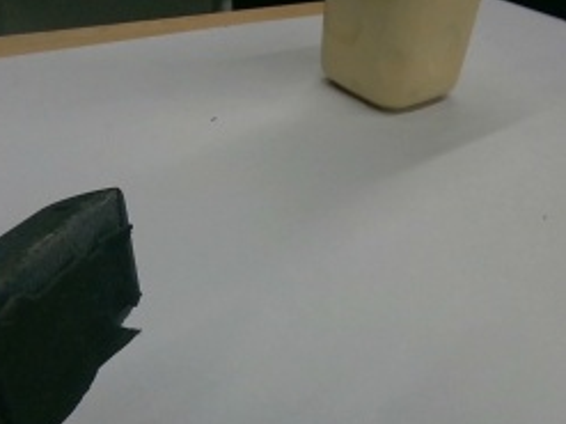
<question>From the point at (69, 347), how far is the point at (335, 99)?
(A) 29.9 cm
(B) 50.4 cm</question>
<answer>(A)</answer>
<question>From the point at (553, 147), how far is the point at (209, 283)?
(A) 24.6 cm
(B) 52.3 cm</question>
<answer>(A)</answer>
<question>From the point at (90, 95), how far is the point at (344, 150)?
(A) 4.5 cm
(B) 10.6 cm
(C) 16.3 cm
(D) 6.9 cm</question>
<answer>(C)</answer>
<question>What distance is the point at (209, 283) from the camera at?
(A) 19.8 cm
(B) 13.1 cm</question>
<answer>(A)</answer>
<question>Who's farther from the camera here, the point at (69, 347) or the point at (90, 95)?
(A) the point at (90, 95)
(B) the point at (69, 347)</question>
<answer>(A)</answer>
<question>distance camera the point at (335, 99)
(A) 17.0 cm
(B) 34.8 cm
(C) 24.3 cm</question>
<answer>(B)</answer>
